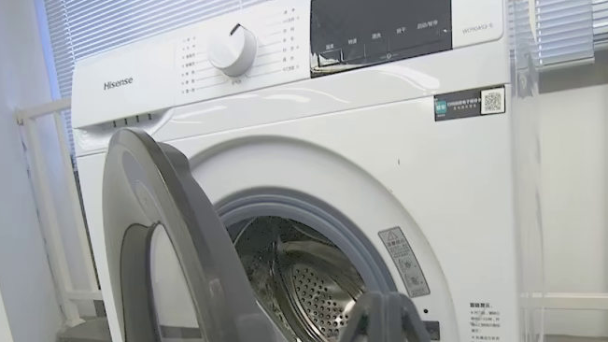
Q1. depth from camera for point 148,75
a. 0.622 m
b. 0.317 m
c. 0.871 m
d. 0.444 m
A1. a

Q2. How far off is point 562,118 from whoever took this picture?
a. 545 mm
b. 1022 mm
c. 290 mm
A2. b

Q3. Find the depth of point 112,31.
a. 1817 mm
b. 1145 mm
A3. a

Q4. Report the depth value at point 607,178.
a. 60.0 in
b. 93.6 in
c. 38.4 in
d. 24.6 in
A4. c

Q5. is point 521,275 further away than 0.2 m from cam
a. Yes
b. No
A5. a

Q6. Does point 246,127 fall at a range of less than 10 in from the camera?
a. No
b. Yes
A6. a

